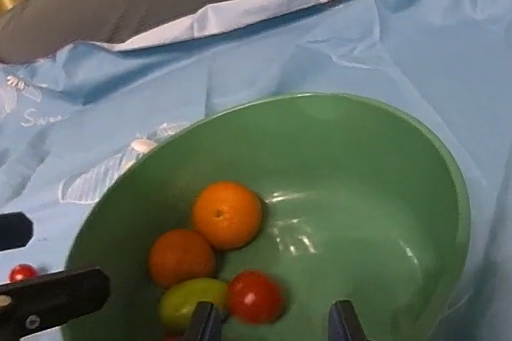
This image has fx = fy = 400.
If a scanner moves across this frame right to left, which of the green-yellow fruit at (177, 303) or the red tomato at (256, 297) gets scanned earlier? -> the red tomato
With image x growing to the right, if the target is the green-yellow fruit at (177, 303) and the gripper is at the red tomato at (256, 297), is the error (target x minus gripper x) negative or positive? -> negative
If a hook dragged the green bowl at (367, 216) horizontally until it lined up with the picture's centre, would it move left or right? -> left
